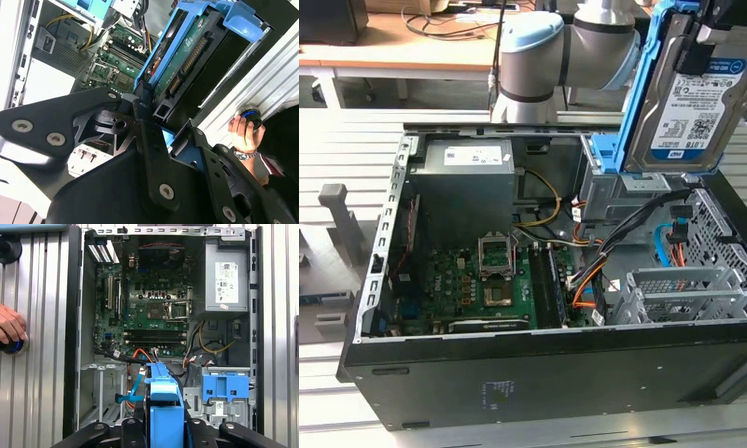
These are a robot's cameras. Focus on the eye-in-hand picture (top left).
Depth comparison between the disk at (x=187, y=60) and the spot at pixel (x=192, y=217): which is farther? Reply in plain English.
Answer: In this photo, of the disk at (x=187, y=60) and the spot at pixel (x=192, y=217), the more distant one is the disk at (x=187, y=60).
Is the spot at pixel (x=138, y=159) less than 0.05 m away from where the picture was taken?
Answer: nope
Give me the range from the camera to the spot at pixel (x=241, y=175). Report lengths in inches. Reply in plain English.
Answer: Looking through the camera, the spot at pixel (x=241, y=175) is about 4.0 in away.
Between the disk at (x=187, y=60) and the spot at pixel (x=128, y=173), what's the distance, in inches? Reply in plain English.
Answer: The estimated distance from the spot at pixel (x=128, y=173) to the disk at (x=187, y=60) is 2.9 in.
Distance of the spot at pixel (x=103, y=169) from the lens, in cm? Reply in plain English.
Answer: The spot at pixel (x=103, y=169) is at a depth of 6.9 cm.
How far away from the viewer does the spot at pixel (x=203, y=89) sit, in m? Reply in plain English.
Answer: Looking through the camera, the spot at pixel (x=203, y=89) is about 0.117 m away.
